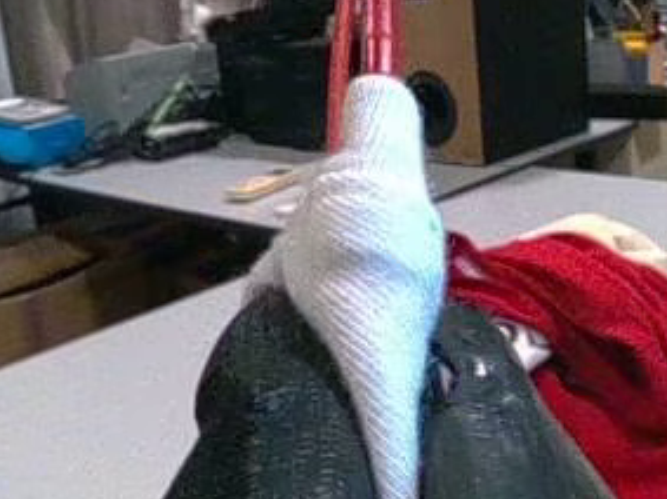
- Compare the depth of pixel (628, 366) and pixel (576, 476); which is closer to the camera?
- pixel (576, 476)
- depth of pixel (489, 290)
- 634 millimeters
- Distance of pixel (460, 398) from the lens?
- 71 millimeters
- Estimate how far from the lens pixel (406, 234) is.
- 73 millimeters
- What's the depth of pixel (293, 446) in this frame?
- 64 millimeters
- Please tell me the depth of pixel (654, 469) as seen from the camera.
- 550 millimeters
